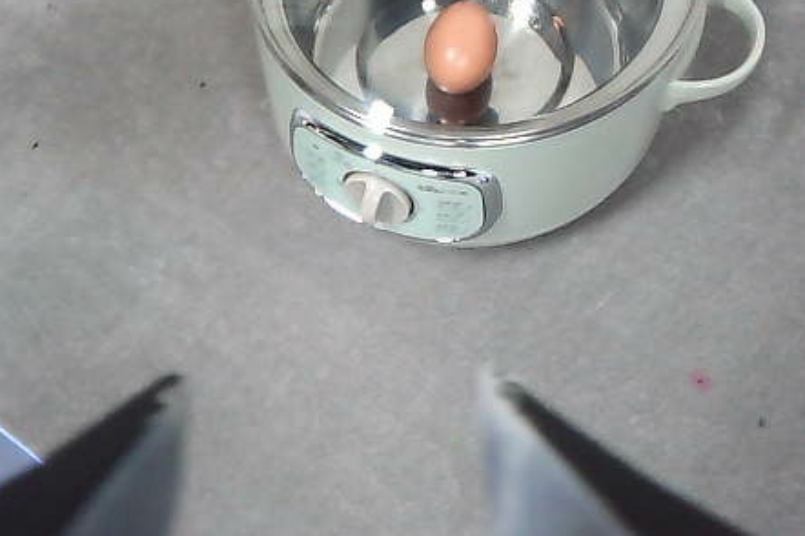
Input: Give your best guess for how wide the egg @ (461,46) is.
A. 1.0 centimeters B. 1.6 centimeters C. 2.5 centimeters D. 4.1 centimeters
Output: D.
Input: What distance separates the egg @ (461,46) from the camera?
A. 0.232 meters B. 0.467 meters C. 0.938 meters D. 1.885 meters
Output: B.
